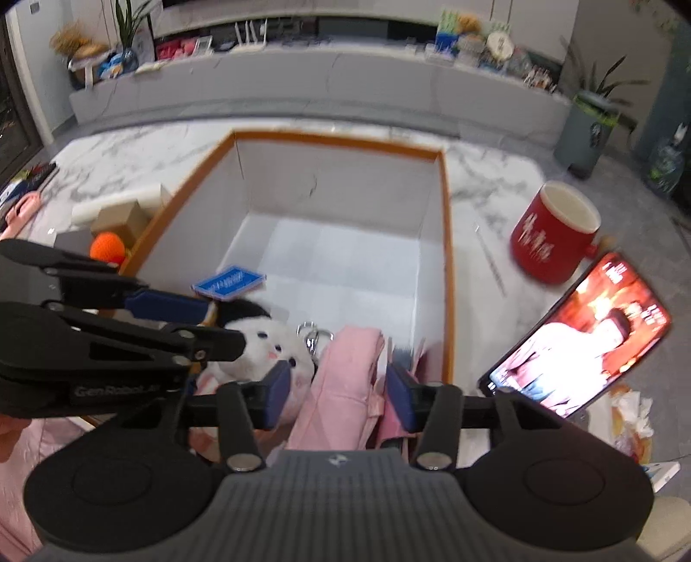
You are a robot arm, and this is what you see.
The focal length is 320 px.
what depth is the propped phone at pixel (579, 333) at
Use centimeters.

17.3

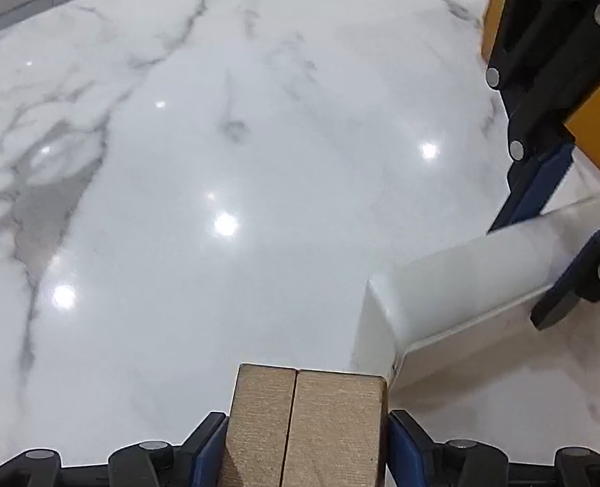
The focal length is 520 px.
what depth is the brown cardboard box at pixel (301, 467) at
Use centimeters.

12.5

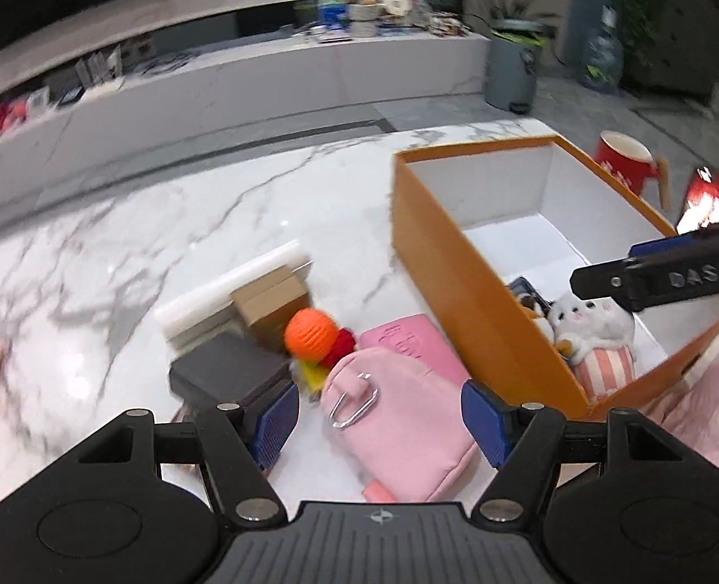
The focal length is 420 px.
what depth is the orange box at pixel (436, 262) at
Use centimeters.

38.0

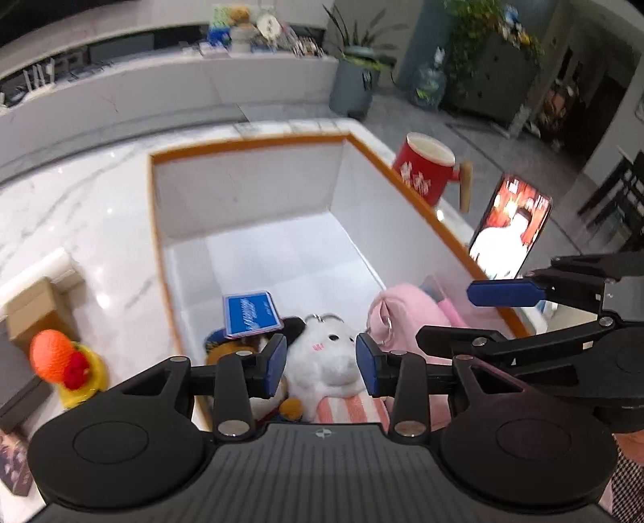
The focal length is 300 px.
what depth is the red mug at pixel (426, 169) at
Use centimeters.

39.8

